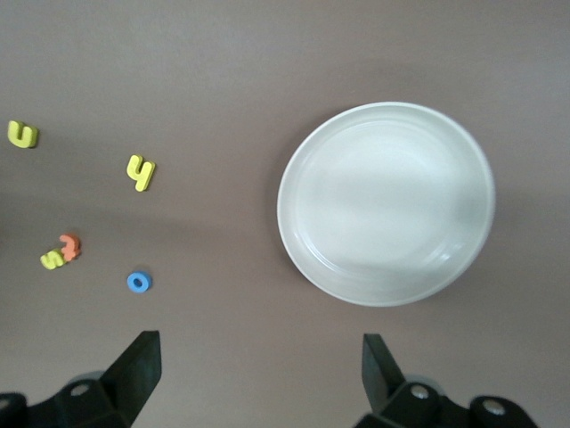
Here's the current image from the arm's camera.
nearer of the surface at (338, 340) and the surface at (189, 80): The surface at (189, 80)
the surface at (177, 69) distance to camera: 33 cm
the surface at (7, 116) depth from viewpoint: 36 cm
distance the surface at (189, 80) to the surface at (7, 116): 20 cm
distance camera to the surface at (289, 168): 32 cm
